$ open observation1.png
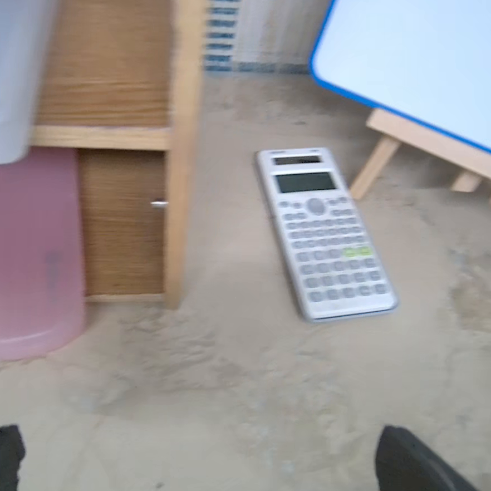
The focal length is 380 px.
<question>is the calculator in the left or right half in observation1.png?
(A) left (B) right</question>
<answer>(B) right</answer>
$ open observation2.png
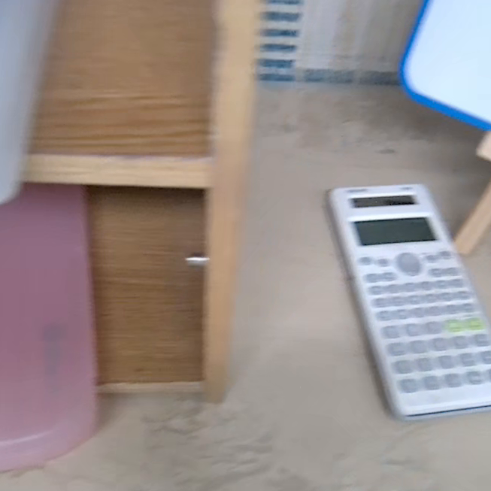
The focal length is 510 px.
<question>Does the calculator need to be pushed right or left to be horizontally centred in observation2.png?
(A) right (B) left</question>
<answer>(B) left</answer>
